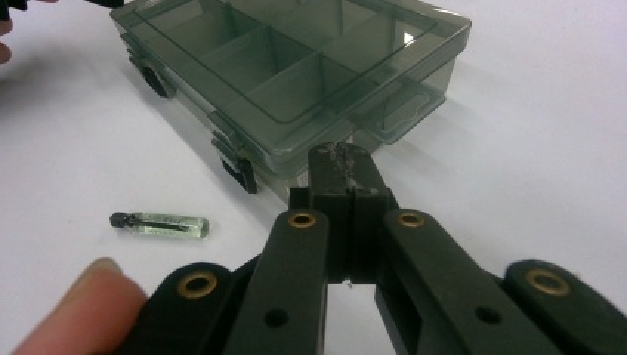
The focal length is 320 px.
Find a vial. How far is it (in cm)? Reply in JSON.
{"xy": [163, 224], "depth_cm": 16.0}
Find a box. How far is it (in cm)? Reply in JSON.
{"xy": [296, 67], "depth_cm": 16.9}
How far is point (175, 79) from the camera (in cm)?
17.8
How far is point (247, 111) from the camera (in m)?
0.145
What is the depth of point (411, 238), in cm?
6.9
